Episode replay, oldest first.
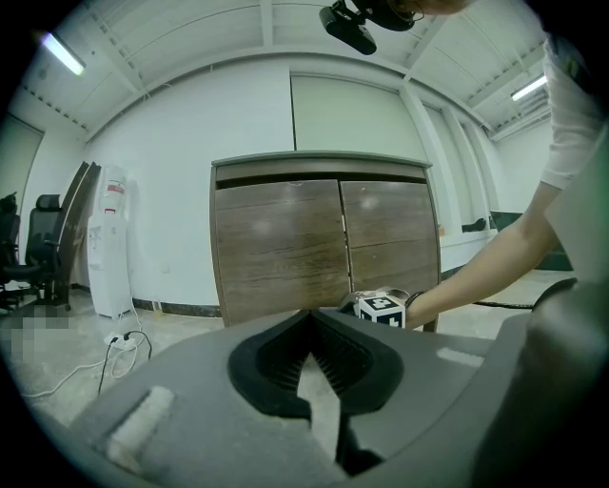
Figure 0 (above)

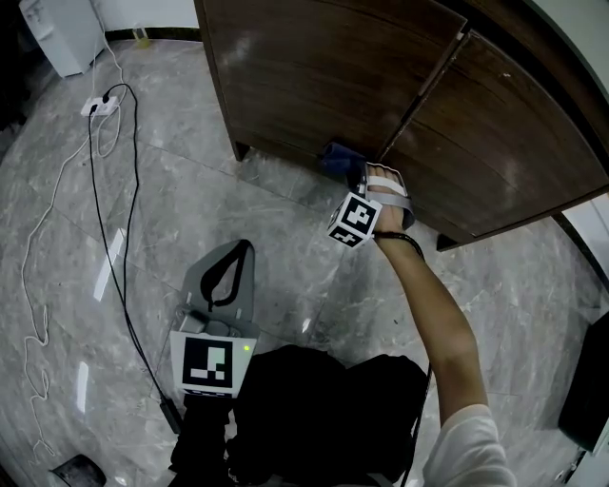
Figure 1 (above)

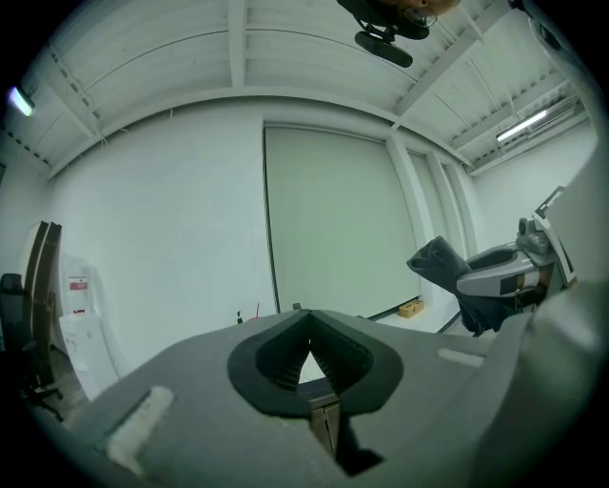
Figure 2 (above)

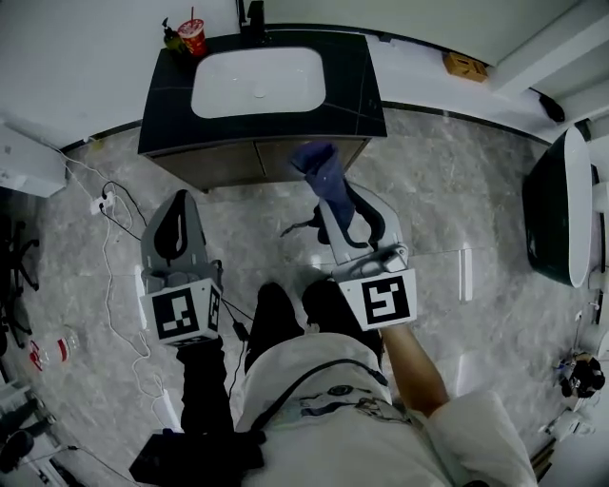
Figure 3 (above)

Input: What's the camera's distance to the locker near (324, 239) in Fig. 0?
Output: 396 millimeters
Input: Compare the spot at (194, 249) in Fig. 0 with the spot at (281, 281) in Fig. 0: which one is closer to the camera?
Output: the spot at (281, 281) in Fig. 0
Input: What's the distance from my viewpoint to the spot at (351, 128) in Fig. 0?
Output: 1165 millimeters
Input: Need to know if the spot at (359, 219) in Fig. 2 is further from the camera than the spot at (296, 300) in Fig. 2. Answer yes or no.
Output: yes
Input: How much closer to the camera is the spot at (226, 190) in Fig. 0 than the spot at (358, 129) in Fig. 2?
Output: 954 millimeters
